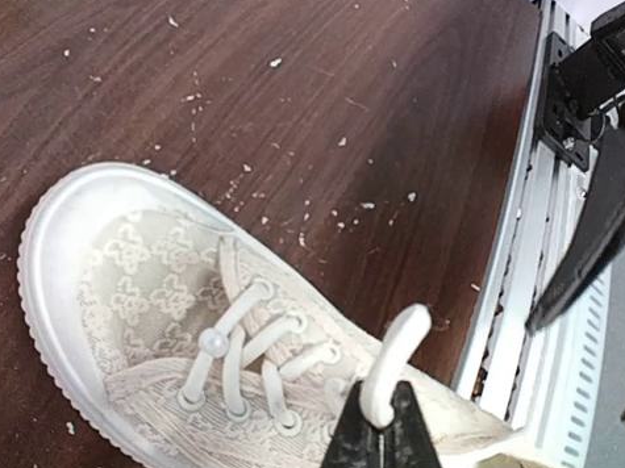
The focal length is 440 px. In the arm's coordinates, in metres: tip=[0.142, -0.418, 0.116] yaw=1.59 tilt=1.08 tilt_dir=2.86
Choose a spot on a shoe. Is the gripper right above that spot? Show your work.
Shoe: pixel (203, 356)
Where the gripper would land: (314, 406)
Error right in the picture ≈ -0.036 m
Error up in the picture ≈ 0.012 m
Picture right, in the arm's axes = (cos(yaw), sin(yaw)) = (cos(1.59), sin(1.59)) = (-0.019, 1.000)
Picture up, in the arm's axes = (-sin(yaw), cos(yaw)) = (-1.000, -0.019)
Move = error right * picture right + error up * picture up = -0.036 * (-0.019, 1.000) + 0.012 * (-1.000, -0.019) = (-0.011, -0.036) m
New position = tip + move = (0.142, -0.418) + (-0.011, -0.036) = (0.131, -0.454) m
Length of the move = sqrt((-0.011)^2 + (-0.036)^2) = 0.038 m
Lined up (within 0.02 m)? 0.038 >= 0.02, so no
